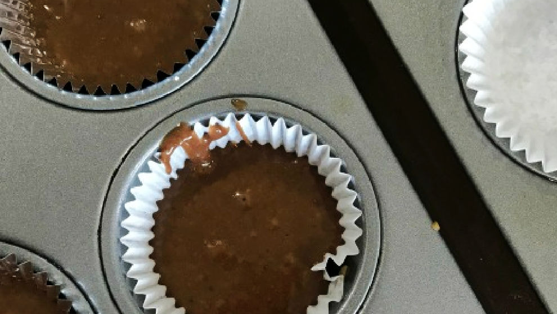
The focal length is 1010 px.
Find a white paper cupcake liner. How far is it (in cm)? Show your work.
Pixel: (147, 222)
Edge pixels: (143, 307), (337, 158)
Apparent span = √((337 - 143)² + (307 - 158)²) = 245 px
Actual span ≈ 6.3 cm
Depth = focal length · actual span / apparent span = 1010 · 6.3 / 245 = 26.0 cm
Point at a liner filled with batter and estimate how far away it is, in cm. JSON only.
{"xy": [241, 233], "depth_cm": 26.5}
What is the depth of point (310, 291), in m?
0.262
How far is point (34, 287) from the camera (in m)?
0.261
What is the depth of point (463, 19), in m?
0.265
